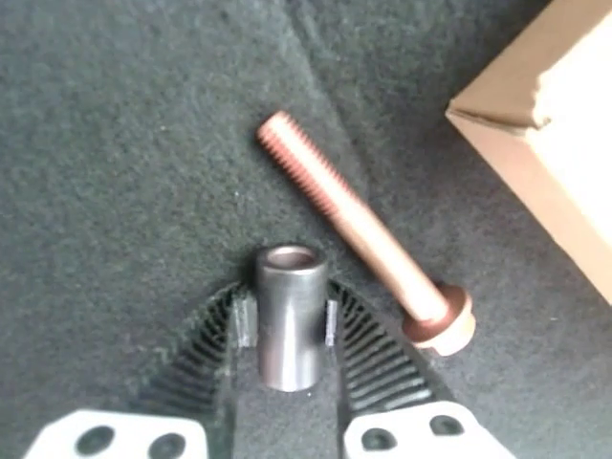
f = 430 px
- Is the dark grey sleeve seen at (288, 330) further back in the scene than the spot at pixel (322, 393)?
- No
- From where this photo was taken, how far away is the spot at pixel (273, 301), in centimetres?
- That's 11.1 centimetres.
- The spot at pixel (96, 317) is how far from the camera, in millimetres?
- About 118 millimetres from the camera.
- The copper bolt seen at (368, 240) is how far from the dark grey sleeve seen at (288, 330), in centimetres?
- Looks like 3.1 centimetres.
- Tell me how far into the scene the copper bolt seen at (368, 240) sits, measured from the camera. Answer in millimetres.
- Estimated at 113 millimetres.
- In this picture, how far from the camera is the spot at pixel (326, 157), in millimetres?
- Somewhere near 111 millimetres.
